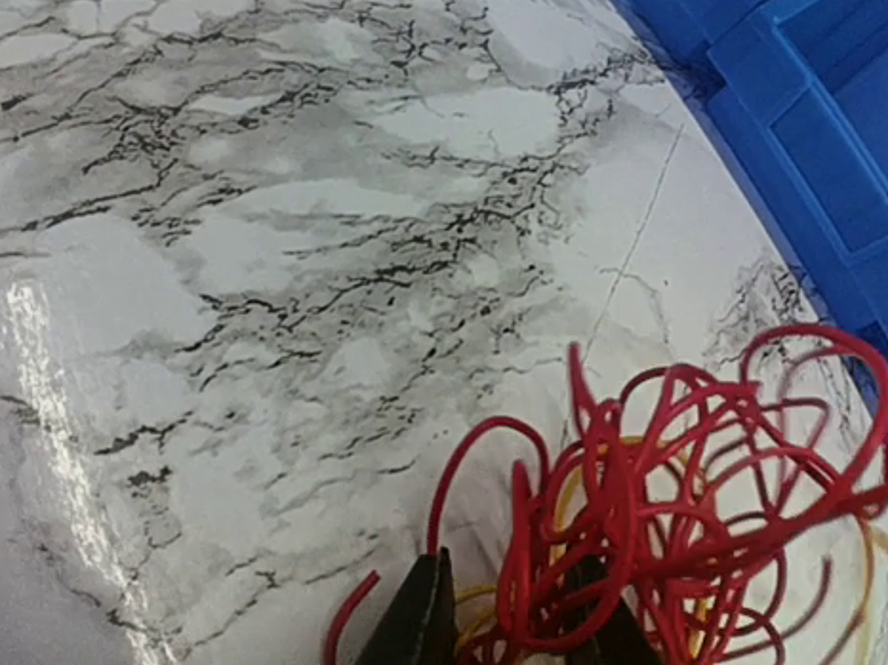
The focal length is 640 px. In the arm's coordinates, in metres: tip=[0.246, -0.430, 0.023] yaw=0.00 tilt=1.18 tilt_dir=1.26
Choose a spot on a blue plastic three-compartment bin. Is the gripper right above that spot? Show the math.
Blue plastic three-compartment bin: pixel (843, 147)
Where the gripper would land: (456, 591)
Gap right in the picture ≈ 0.146 m
Gap up in the picture ≈ 0.160 m
Picture right, in the arm's axes = (cos(yaw), sin(yaw)) = (cos(0.00), sin(0.00)) = (1.000, 0.000)
Picture up, in the arm's axes = (-sin(yaw), cos(yaw)) = (0.000, 1.000)
Move = gap right × picture right + gap up × picture up = 0.146 × (1.000, 0.000) + 0.160 × (0.000, 1.000) = (0.146, 0.160) m
Target = tip + move = (0.246, -0.430) + (0.146, 0.160) = (0.392, -0.270) m
Length of the move = √(0.146² + 0.160²) = 0.217 m
Lined up (within 0.02 m)? 0.217 ≥ 0.02, so no
